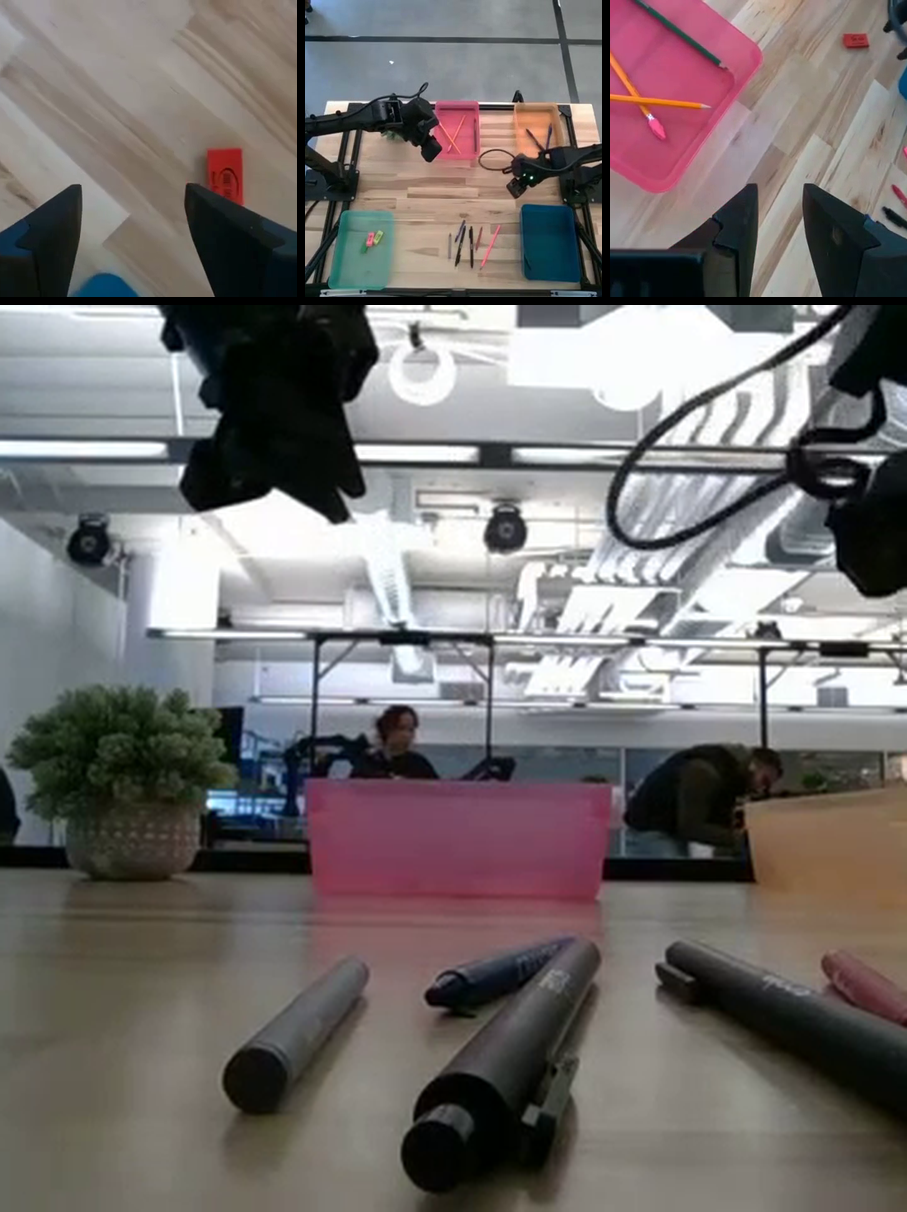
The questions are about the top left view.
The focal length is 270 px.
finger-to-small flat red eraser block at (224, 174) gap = 0.081 m
